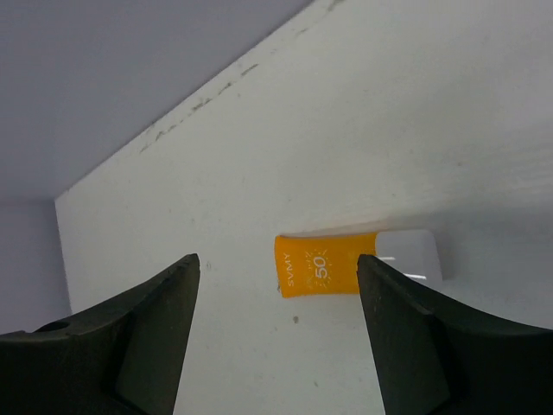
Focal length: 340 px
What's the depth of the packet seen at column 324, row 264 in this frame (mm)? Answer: 210
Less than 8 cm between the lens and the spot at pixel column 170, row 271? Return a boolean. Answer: false
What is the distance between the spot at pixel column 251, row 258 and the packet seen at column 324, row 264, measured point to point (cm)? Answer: 8.4
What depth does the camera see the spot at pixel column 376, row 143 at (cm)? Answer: 19.6
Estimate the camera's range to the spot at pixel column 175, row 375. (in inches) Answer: 4.5
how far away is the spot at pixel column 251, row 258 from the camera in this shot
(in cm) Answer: 27.6
